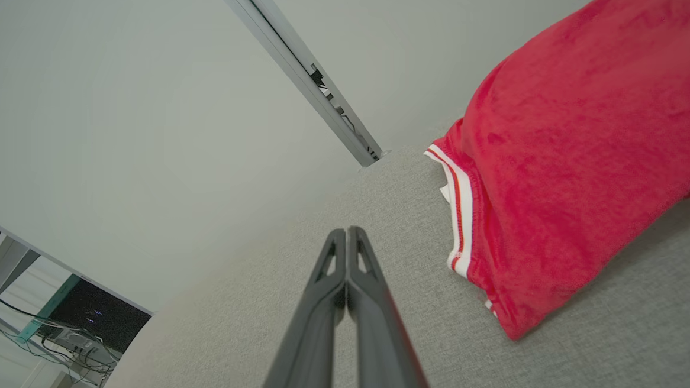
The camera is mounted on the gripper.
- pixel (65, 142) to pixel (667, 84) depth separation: 553mm
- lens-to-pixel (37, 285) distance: 1727mm
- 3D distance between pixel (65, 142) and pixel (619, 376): 1025mm
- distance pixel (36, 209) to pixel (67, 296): 768mm
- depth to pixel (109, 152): 722mm
